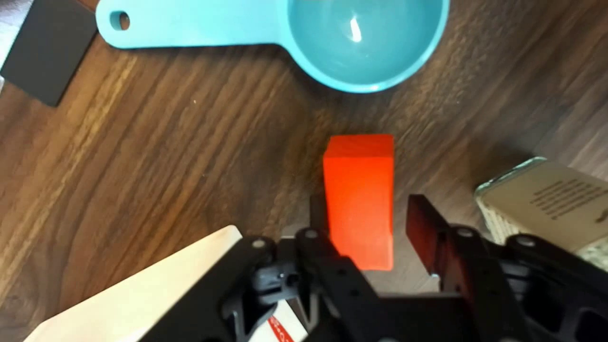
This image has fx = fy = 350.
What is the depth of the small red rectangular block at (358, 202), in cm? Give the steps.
Physical size ≈ 2.9 cm
Edge pixels: (325, 202), (392, 202)
Size in pixels = 392 − 325 = 67 px
Depth = focal length × physical size / size in pixels = 350 × 2.9 / 67 = 15.1 cm
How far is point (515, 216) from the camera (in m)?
0.16
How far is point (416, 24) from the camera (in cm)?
13.3
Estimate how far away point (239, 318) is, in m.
0.10
